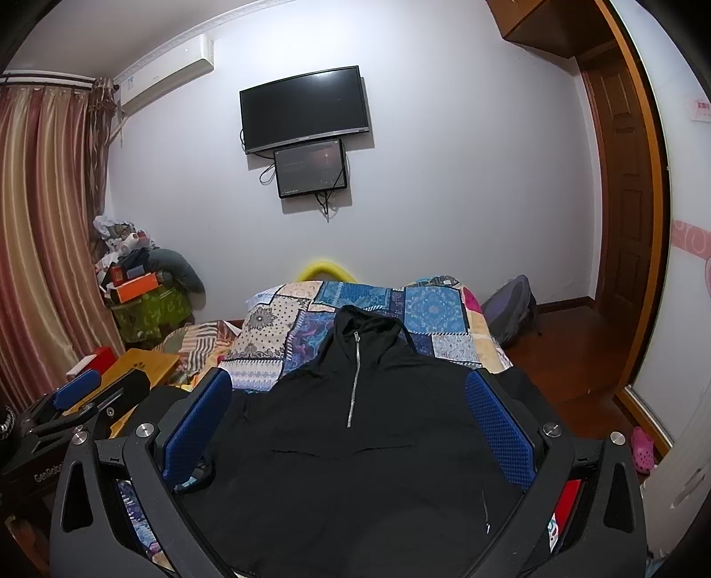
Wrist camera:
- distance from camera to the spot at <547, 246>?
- about 148.6 cm
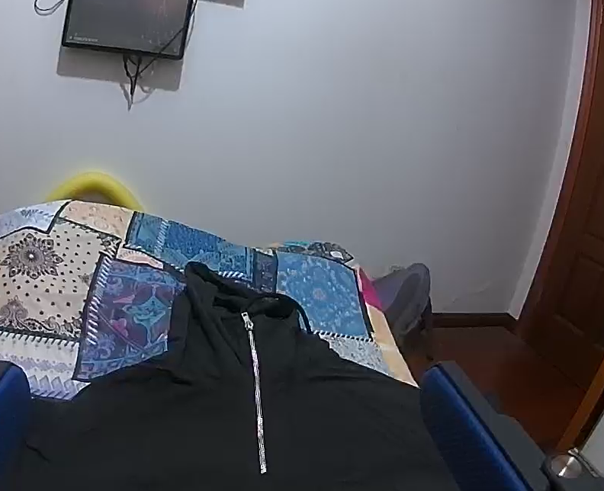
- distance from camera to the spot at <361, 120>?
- about 169.7 cm
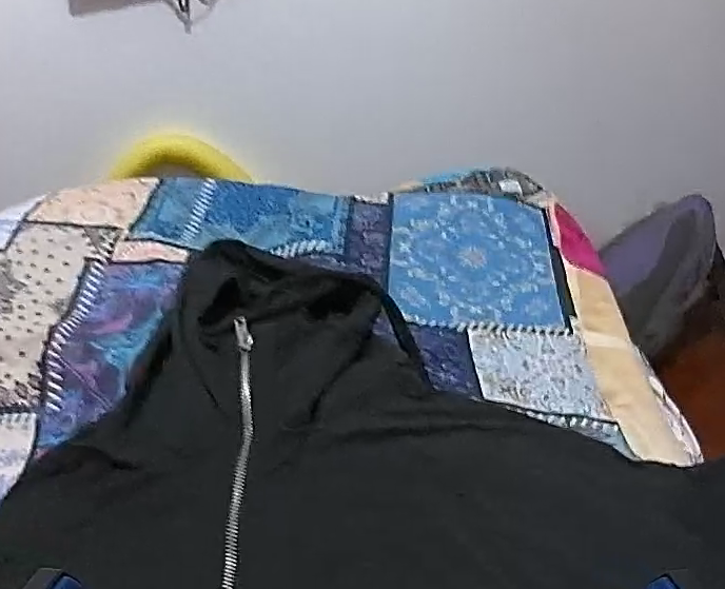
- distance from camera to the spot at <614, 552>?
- about 27.7 cm
